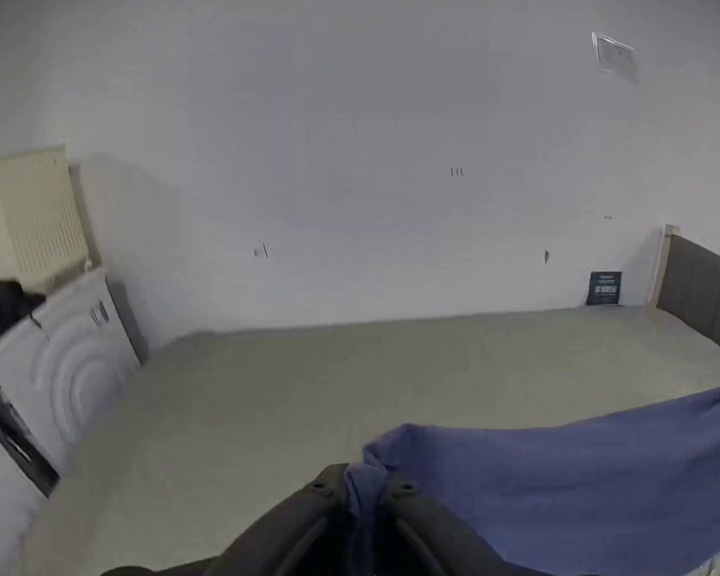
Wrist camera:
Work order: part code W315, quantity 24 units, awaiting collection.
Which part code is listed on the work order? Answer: W315
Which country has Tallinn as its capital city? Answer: Estonia
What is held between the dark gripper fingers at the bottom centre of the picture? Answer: It is a piece of blue cloth.
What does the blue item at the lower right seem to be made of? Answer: It seems to be made of soft fabric.
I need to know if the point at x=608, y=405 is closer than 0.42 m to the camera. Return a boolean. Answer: false
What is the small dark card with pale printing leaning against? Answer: The wall
